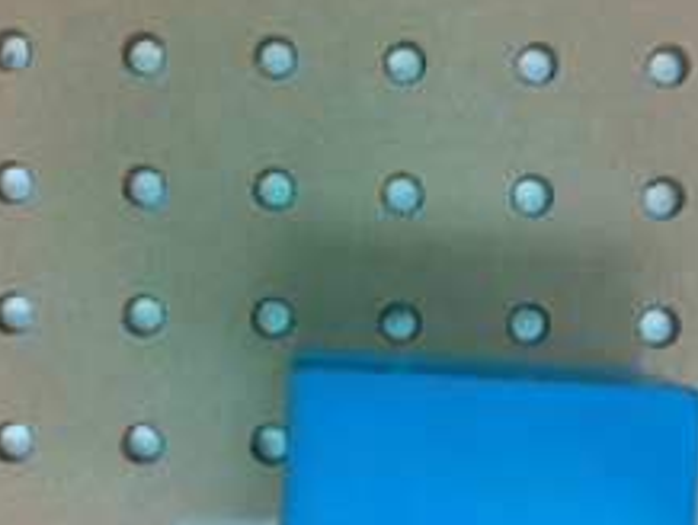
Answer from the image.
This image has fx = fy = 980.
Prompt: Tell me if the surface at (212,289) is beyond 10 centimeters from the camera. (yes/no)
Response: Yes.

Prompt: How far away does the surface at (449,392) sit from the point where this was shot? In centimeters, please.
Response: I'd say 15.9 centimeters.

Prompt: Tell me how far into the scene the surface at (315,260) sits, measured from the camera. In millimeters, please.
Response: Approximately 188 millimeters.

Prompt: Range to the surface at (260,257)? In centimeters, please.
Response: Depth: 18.7 centimeters.

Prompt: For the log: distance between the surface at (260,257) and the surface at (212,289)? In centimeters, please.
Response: I get 1.1 centimeters.

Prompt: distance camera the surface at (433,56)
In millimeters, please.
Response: It's about 188 millimeters away.

